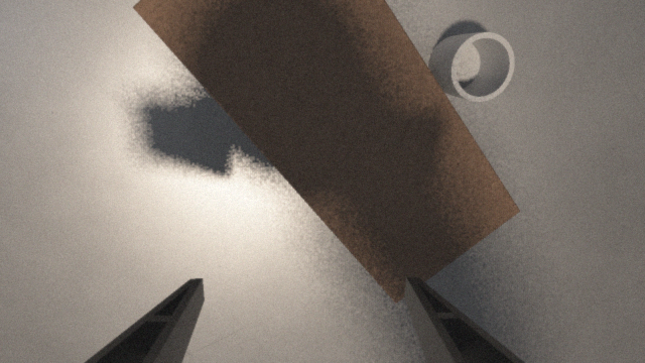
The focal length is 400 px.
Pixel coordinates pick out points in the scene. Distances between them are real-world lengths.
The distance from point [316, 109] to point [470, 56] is 8.7 centimeters.
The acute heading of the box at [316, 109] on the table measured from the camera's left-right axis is 52 deg.
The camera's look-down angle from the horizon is 70 deg.
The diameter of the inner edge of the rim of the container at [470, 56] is 2.5 centimeters.
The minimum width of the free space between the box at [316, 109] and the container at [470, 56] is 0.4 centimeters.
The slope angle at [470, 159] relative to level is 0 deg.
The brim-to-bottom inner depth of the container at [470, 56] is 2.5 centimeters.
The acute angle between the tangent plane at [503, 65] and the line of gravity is 0 deg.
